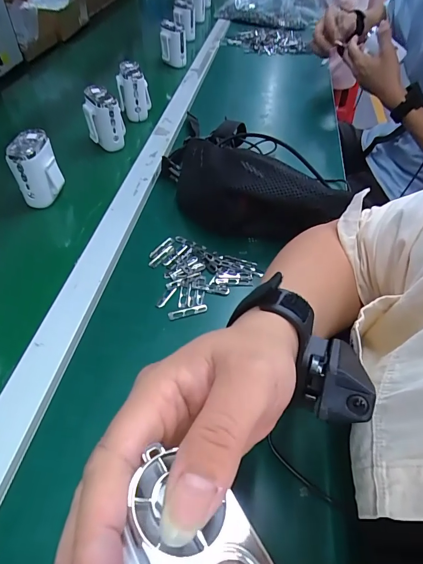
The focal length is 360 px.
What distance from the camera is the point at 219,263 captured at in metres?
0.437

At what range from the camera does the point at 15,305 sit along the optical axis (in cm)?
82.8

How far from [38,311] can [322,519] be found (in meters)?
0.780

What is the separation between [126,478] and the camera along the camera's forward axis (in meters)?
0.120

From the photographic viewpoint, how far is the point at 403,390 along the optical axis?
0.678ft

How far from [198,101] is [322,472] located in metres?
0.897

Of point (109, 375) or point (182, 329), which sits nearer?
point (109, 375)

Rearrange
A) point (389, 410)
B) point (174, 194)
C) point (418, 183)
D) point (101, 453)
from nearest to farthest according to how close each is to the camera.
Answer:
point (101, 453)
point (389, 410)
point (174, 194)
point (418, 183)

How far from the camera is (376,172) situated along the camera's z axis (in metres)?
0.836

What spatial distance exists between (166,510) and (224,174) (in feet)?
1.314

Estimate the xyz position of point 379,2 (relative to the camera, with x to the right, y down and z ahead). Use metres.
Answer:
(0.583, -0.970, 1.232)

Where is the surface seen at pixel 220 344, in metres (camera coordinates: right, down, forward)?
(0.004, 0.028, 0.160)

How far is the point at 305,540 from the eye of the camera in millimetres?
256

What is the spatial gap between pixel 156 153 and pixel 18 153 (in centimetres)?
22.7

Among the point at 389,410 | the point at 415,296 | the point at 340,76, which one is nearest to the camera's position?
the point at 389,410

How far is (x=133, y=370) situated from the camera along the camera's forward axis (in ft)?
1.135

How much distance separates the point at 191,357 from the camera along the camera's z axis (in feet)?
0.516

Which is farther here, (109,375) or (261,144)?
(261,144)

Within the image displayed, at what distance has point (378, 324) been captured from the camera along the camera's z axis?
0.283 metres

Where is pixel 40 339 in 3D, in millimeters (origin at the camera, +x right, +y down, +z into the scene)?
(-171, 58, 357)

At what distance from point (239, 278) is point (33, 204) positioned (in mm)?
310

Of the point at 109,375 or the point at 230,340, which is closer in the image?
the point at 230,340

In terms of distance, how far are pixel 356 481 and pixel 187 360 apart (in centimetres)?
15.2
